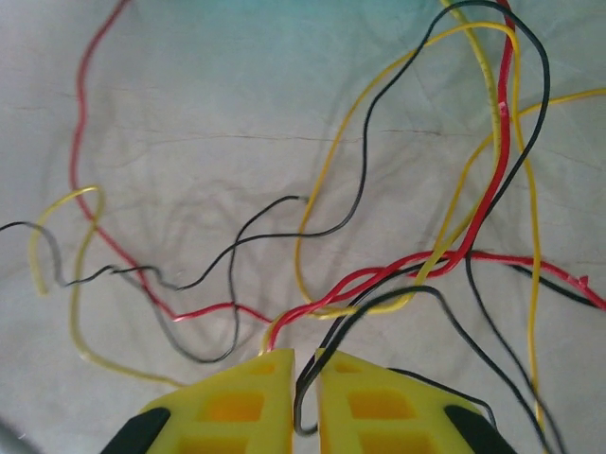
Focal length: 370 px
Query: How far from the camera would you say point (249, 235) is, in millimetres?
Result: 198 mm.
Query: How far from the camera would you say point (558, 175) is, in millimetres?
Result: 146 mm.
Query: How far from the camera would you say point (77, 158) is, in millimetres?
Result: 247 mm.
